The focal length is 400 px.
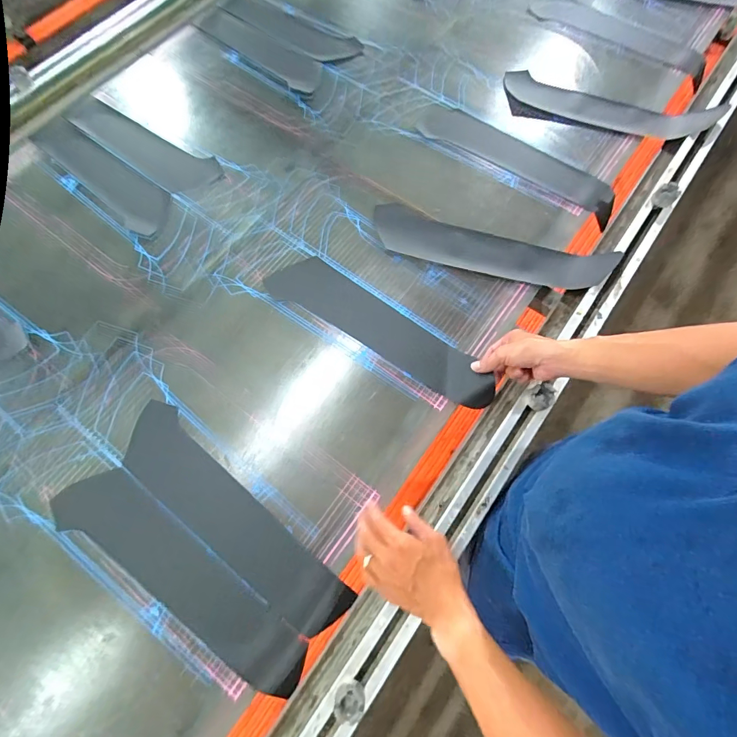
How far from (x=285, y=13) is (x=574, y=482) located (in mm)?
1356

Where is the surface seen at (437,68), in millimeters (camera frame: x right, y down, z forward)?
(163, -714, 945)

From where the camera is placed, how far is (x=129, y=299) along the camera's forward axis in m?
0.743

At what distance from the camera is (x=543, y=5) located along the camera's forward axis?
3.144 feet

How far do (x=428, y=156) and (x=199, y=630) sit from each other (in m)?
0.949

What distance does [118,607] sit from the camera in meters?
0.573

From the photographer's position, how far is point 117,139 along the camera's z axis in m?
0.897

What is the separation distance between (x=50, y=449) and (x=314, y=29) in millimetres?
1185

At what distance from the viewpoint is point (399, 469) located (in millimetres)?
641

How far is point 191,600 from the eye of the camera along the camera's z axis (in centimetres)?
56.9

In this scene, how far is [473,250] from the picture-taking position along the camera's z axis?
0.756 m

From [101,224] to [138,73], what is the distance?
721 millimetres

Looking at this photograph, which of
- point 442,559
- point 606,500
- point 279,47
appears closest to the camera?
point 606,500

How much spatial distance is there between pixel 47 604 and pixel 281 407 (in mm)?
439

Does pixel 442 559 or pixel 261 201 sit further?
pixel 261 201

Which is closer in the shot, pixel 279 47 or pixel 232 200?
pixel 232 200

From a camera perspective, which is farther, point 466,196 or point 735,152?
point 735,152

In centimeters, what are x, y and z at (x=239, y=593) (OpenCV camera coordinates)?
(-18.8, 32.7, 57.6)

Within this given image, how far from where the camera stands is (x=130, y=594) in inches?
22.51

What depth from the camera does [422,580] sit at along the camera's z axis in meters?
0.474

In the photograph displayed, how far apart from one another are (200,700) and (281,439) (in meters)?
0.369

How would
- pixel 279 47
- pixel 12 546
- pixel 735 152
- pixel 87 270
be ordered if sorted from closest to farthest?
pixel 12 546 < pixel 87 270 < pixel 279 47 < pixel 735 152

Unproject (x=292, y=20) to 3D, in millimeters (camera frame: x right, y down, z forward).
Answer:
(-205, -945, 1077)
